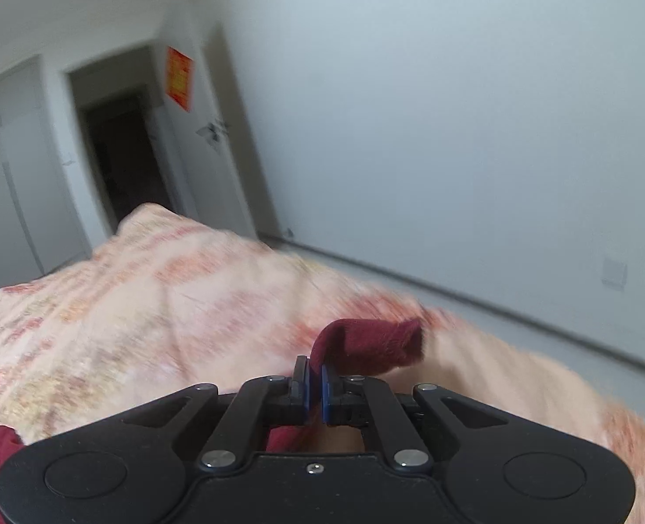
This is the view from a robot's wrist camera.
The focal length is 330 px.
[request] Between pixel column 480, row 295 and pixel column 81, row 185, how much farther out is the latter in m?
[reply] 0.7 m
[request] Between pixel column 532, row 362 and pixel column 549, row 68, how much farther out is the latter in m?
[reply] 0.5 m
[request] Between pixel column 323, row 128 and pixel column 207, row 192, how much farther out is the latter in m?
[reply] 0.8 m
